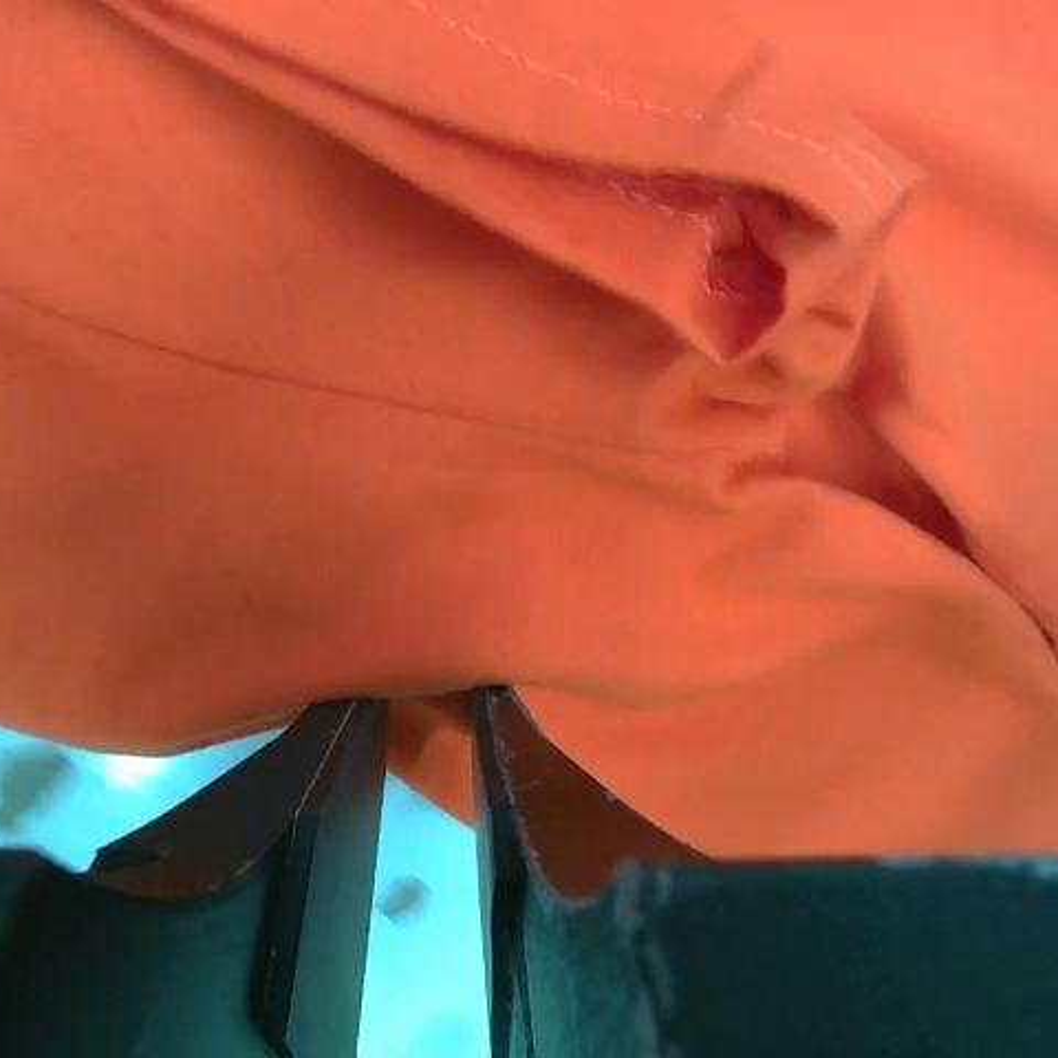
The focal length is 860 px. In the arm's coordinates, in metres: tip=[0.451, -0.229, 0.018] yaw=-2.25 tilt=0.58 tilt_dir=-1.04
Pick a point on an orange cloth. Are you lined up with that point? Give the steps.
Orange cloth: pixel (662, 364)
Where the gripper would land: (425, 677)
Error right in the picture ~ 0.036 m
Error up in the picture ~ 0.054 m
Picture right, in the arm's axes = (cos(yaw), sin(yaw)) = (cos(-2.25), sin(-2.25)) = (-0.628, -0.778)
Picture up, in the arm's axes = (-sin(yaw), cos(yaw)) = (0.778, -0.628)
Move = error right * picture right + error up * picture up = 0.036 * (-0.628, -0.778) + 0.054 * (0.778, -0.628) = (0.019, -0.062) m
Goal = tip + move = (0.451, -0.229) + (0.019, -0.062) = (0.470, -0.291) m
Distance to move = sqrt(0.019**2 + (-0.062)**2) = 0.065 m
Lined up (within 0.02 m)? 0.065 >= 0.02, so no
